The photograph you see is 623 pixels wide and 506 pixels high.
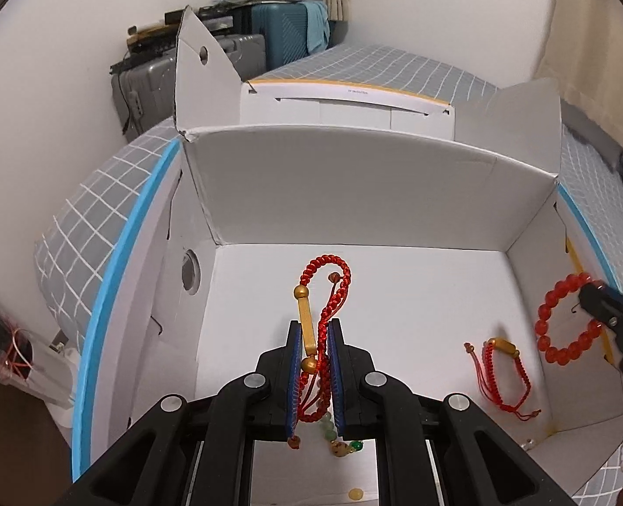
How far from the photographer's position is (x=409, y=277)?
0.780ft

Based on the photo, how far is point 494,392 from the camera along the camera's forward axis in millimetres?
165

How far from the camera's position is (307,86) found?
34.7cm

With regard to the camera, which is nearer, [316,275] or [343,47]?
[316,275]

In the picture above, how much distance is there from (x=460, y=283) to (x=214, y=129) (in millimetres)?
253

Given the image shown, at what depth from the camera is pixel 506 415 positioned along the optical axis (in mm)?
155

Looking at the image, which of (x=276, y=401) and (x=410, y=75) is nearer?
(x=276, y=401)

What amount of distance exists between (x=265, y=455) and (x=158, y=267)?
0.467 ft

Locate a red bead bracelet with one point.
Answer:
(565, 320)

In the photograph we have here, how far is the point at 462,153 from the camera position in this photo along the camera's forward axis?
0.559ft

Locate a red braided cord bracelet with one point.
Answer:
[326,272]

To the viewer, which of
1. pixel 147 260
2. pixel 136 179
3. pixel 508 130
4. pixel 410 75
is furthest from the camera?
pixel 410 75

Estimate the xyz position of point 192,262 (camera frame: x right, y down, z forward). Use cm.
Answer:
(-9.1, 0.7, 19.2)

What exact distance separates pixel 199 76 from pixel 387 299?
25.3 centimetres

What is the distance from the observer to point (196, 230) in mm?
197

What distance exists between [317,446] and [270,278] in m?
0.14

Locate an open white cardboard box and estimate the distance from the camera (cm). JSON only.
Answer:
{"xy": [359, 184], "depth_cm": 19.8}

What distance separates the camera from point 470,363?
187mm

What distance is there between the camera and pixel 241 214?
21.9cm

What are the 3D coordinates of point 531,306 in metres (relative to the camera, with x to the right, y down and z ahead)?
(0.237, 0.054, 0.213)
